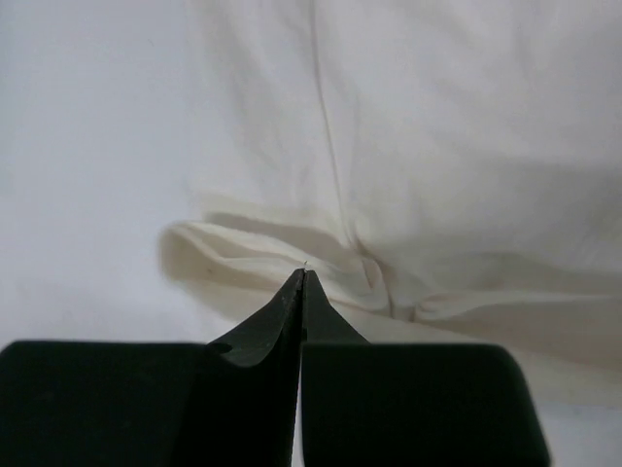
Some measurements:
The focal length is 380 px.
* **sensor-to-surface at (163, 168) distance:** 239 mm.
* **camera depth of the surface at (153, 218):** 252 mm.
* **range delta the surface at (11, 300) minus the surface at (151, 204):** 100 mm.
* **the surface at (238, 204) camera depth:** 219 mm.
